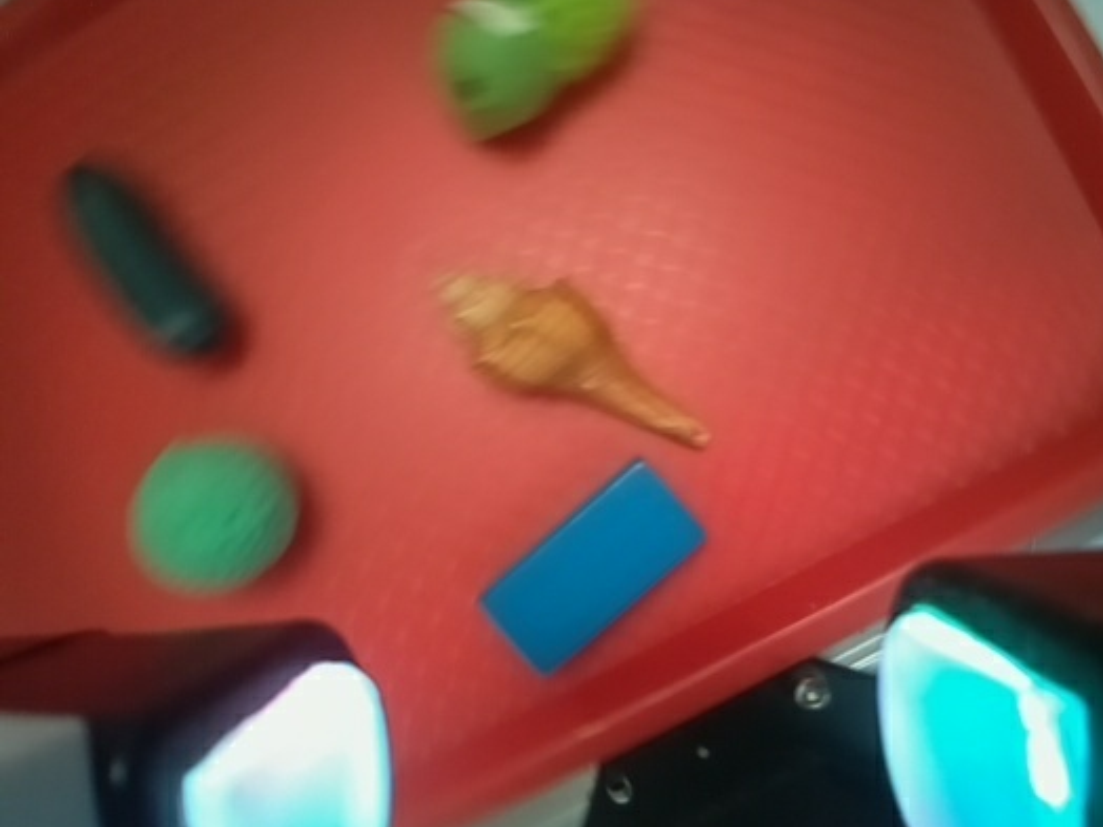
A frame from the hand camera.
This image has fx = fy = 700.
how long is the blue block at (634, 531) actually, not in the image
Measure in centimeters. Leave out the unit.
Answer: 5.9
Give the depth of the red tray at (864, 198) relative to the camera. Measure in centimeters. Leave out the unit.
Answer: 20.9
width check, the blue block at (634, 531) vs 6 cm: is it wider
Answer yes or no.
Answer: No.
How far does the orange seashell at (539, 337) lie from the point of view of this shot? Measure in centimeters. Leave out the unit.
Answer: 18.1
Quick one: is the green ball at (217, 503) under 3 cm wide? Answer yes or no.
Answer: No.
